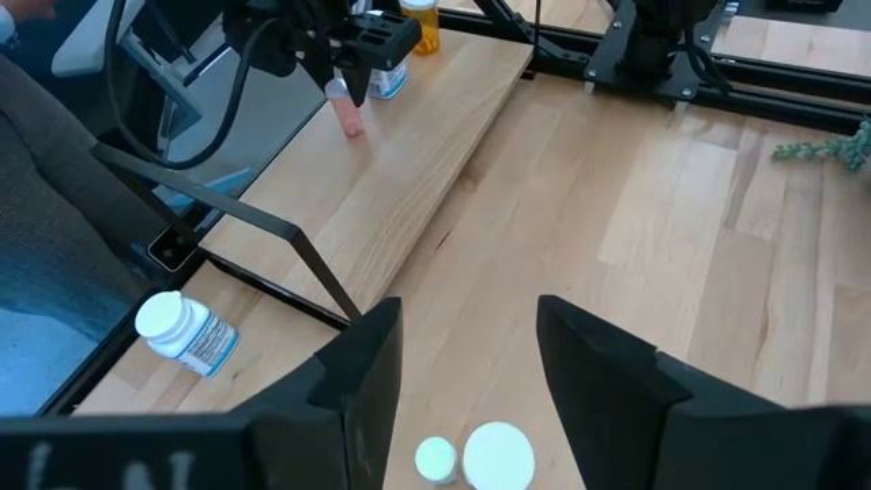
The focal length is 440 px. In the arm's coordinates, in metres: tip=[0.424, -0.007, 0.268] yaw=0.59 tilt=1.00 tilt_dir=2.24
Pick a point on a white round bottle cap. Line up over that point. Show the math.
White round bottle cap: at (497, 453)
Spot straight below the gripper: (490, 468)
Error right in the picture ≈ 0.005 m
Error up in the picture ≈ 0.007 m
Picture right, in the arm's axes = (cos(yaw), sin(yaw)) = (cos(0.59), sin(0.59)) = (0.831, 0.556)
Picture up, in the arm's axes = (-sin(yaw), cos(yaw)) = (-0.556, 0.831)
Move = error right × picture right + error up × picture up = 0.005 × (0.831, 0.556) + 0.007 × (-0.556, 0.831) = (0.000, 0.009) m
New position = tip + move = (0.424, -0.007) + (0.000, 0.009) = (0.424, 0.002) m
Length of the move = √(0.000² + 0.009²) = 0.009 m
Lined up already (within 0.02 m)? 0.009 < 0.02, so yes
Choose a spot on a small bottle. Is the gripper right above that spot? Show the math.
Small bottle: at (192, 338)
Spot straight below the gripper: (490, 468)
Error right in the picture ≈ -0.240 m
Error up in the picture ≈ 0.102 m
Picture right, in the arm's axes = (cos(yaw), sin(yaw)) = (cos(0.59), sin(0.59)) = (0.831, 0.556)
Picture up, in the arm's axes = (-sin(yaw), cos(yaw)) = (-0.556, 0.831)
Move = error right × picture right + error up × picture up = -0.240 × (0.831, 0.556) + 0.102 × (-0.556, 0.831) = (-0.256, -0.049) m
New position = tip + move = (0.424, -0.007) + (-0.256, -0.049) = (0.168, -0.056) m
Length of the move = √((-0.256)² + (-0.049)²) = 0.261 m
Lined up (within 0.02 m)? 0.261 ≥ 0.02, so no
